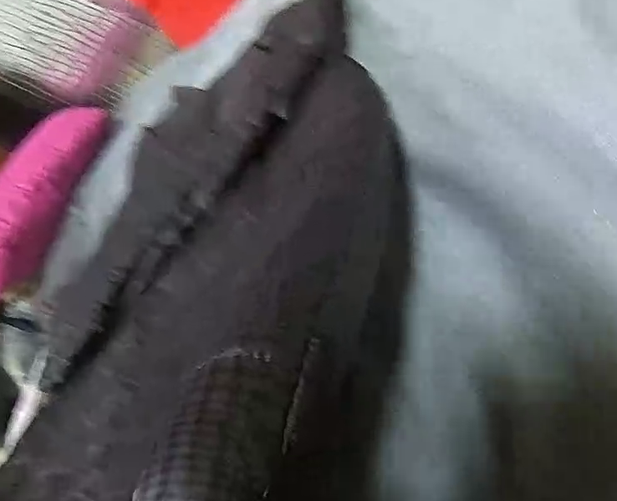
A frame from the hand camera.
Find the depth of the point at (404,306).
205 millimetres
Please tell me the depth of the point at (34,22) as seen from the camera.
1012 millimetres
At what distance from the camera does the point at (583,453) appear?
129 millimetres
Need to know the nearer one: the point at (539,356) or the point at (434,335).
the point at (539,356)
Checking: how far is the point at (532,29) from my camera right now?
233 millimetres
